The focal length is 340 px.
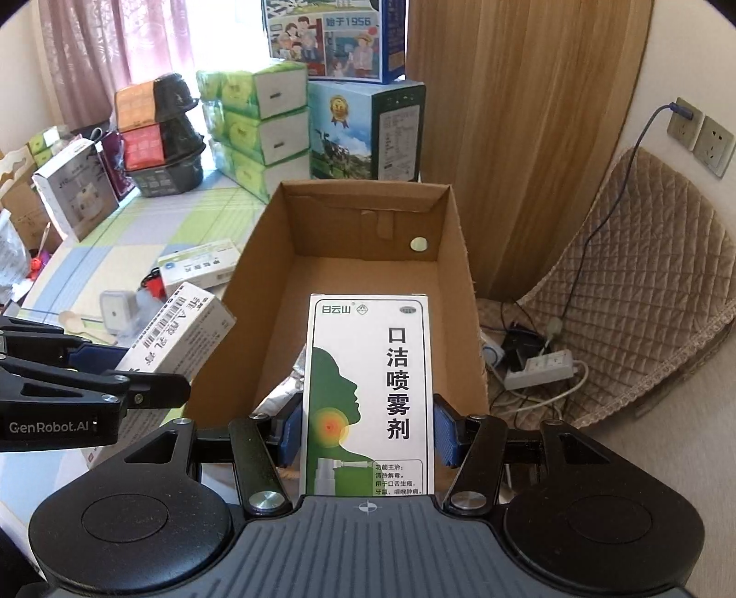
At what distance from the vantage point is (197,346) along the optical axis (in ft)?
0.575

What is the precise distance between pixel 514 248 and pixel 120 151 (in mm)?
1003

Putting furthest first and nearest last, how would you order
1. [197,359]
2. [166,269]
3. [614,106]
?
[614,106] > [166,269] > [197,359]

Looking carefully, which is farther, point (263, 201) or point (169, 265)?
point (263, 201)

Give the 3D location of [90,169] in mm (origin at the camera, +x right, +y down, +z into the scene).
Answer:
(-576, -310, 493)

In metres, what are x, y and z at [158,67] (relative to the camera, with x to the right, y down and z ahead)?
(-0.961, -1.157, 1.045)

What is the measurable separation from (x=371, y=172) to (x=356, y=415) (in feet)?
1.561

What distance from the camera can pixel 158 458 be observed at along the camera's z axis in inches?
2.73

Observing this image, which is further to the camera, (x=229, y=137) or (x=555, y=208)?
(x=555, y=208)

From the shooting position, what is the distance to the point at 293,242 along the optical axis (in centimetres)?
46.7

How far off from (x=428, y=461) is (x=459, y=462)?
25mm

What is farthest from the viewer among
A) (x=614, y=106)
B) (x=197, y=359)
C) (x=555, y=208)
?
(x=555, y=208)

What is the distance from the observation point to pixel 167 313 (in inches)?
7.07

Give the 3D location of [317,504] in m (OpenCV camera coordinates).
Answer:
(-0.009, 0.034, 0.055)

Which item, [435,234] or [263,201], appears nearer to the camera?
[435,234]

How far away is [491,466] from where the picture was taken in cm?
6.7

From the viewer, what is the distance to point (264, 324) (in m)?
0.379

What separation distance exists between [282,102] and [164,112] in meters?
0.252

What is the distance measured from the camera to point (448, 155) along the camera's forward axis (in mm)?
650

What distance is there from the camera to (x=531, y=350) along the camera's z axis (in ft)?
2.384

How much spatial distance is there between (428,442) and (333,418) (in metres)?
0.037

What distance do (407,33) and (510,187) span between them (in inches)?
16.13

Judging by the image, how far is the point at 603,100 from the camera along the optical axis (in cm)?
48.4
